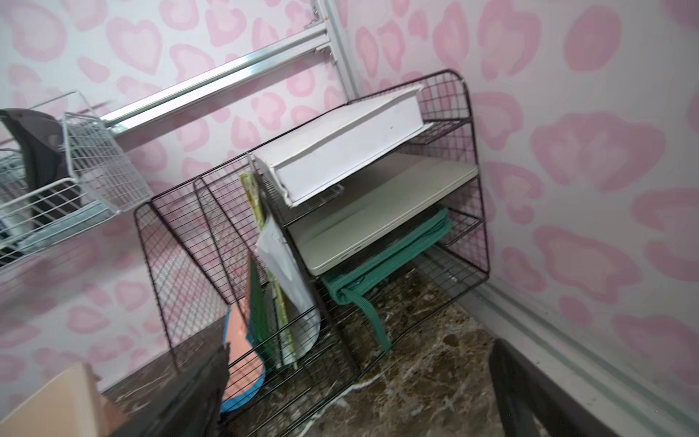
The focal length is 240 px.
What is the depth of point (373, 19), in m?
0.37
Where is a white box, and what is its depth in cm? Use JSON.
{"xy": [340, 151], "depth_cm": 23.9}
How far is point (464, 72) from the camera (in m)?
0.27
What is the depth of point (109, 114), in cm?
38.1
